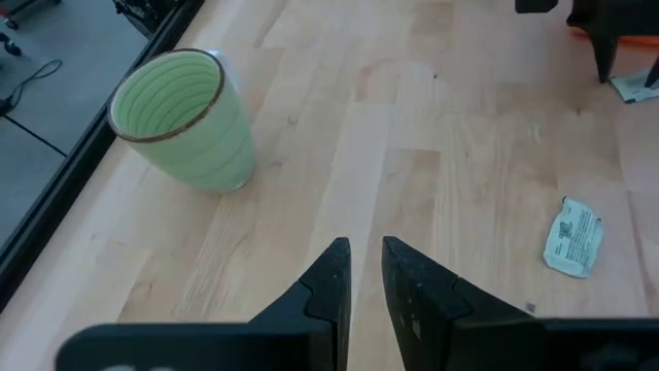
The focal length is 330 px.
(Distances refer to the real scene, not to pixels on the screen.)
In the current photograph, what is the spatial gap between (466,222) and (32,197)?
193.7 centimetres

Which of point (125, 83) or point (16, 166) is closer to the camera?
point (125, 83)

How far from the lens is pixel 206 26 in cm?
44.8

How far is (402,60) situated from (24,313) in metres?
0.425

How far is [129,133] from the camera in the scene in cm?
23.9

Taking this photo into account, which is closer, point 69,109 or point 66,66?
point 69,109

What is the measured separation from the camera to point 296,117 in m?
0.343

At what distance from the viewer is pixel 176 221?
30.5 centimetres

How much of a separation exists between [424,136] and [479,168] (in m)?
0.056

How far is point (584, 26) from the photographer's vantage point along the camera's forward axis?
275 mm

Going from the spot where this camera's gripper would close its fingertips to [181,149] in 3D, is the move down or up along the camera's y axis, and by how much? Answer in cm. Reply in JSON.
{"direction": "up", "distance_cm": 4.6}

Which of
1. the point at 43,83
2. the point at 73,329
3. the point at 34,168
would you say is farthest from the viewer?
the point at 43,83

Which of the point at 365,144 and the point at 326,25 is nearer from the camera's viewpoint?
the point at 365,144

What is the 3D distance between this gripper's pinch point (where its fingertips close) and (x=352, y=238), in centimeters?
16.1

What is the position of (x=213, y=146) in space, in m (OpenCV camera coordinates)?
(-0.085, -0.030, 0.239)

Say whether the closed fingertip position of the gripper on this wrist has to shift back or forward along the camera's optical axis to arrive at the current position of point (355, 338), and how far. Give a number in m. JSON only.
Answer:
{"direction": "forward", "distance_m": 0.123}

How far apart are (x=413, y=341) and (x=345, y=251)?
0.029 m

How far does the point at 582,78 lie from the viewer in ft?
1.016

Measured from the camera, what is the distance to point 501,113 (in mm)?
305

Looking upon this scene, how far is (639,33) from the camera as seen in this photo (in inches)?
8.53

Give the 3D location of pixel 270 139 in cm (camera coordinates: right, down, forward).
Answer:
(-6.2, -4.9, 33.4)

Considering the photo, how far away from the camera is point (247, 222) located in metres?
0.292

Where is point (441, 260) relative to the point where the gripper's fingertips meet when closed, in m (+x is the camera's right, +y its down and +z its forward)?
(0.072, 0.034, 0.141)

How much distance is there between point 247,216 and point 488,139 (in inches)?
8.82

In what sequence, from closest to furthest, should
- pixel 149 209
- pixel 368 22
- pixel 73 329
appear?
pixel 73 329, pixel 149 209, pixel 368 22

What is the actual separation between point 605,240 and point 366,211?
0.575ft

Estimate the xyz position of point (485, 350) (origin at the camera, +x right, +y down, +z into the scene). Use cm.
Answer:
(2.2, 2.3, 4.8)
